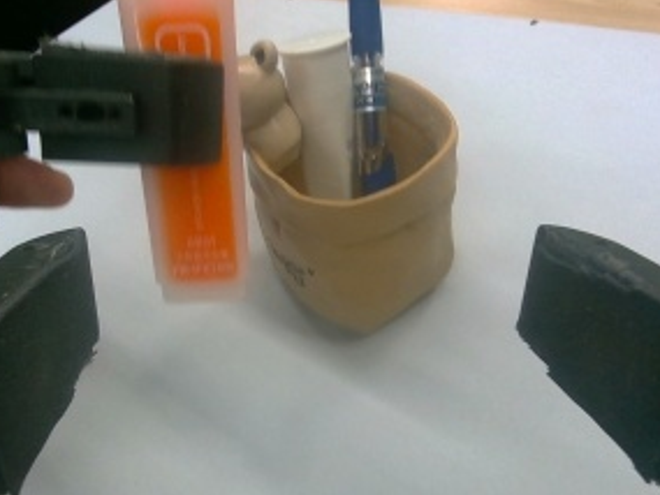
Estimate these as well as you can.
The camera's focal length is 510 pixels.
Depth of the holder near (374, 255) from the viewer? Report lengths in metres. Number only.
0.171

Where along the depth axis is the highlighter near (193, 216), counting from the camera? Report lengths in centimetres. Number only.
12.2

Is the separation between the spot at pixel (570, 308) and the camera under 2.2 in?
no

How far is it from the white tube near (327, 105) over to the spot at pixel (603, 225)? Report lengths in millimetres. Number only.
135

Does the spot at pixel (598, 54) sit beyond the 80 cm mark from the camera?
no

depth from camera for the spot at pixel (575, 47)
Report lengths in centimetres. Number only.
31.9

